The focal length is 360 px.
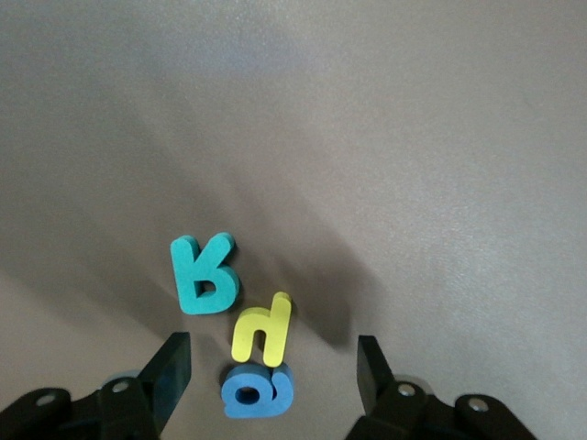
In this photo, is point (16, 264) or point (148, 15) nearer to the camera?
point (148, 15)

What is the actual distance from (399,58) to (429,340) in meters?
0.121

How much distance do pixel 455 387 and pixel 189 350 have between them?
0.124 meters

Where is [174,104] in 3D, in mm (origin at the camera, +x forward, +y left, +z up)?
(141, 48, 47)

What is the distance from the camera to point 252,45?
0.136 meters

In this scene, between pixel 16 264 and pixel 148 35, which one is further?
pixel 16 264

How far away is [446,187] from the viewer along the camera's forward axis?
14.5cm

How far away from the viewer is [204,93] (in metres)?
0.140

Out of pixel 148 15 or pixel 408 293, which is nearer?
pixel 148 15

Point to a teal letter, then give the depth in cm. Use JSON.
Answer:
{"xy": [203, 274], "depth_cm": 14.8}

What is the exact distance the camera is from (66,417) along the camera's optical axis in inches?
3.98

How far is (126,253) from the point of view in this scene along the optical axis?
155 mm

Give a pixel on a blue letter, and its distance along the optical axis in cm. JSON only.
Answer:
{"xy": [257, 390], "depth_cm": 15.9}

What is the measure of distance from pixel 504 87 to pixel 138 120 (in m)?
0.145

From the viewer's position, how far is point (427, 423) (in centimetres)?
10.2

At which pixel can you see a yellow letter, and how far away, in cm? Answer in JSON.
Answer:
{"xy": [264, 327], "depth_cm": 15.2}

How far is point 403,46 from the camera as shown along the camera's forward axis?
134 mm

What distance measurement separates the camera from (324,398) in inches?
6.62

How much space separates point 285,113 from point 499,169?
0.089m

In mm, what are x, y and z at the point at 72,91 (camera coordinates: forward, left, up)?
(141, 89, 53)
